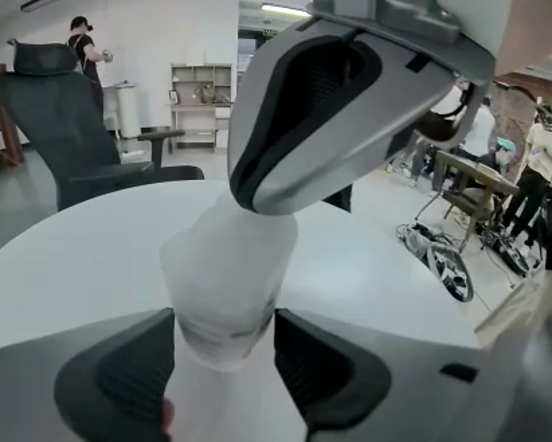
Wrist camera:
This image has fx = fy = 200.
What's the camera depth reading for the spot at [403, 186]? In meters, please. Just the number. -> 2.822
Work out which of the spot at [216, 26] and the spot at [382, 118] is closer to the camera. -> spot at [382, 118]
Relative to the camera, is the spot at [90, 87] nearer than the spot at [66, 106]? Yes or no? -> No.
